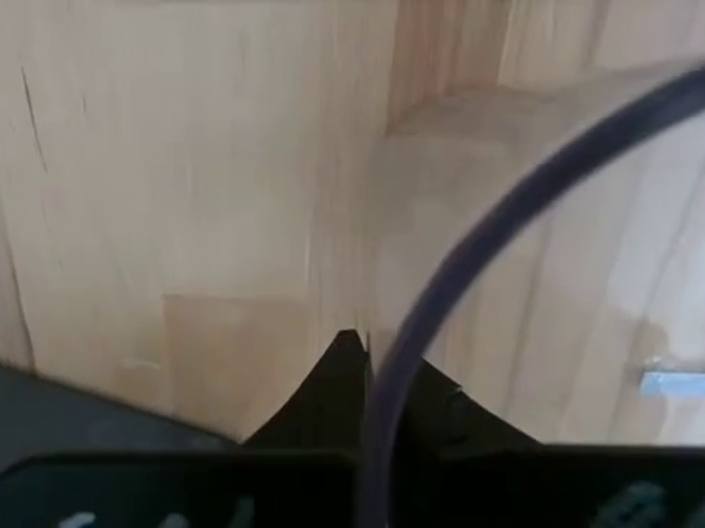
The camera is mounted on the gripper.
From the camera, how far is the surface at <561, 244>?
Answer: approximately 14.6 cm
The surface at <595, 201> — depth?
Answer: approximately 14.2 cm
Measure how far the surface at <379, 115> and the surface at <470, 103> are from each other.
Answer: approximately 2.4 cm
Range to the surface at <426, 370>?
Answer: approximately 8.4 cm
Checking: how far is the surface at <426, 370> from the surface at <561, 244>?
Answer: approximately 8.4 cm
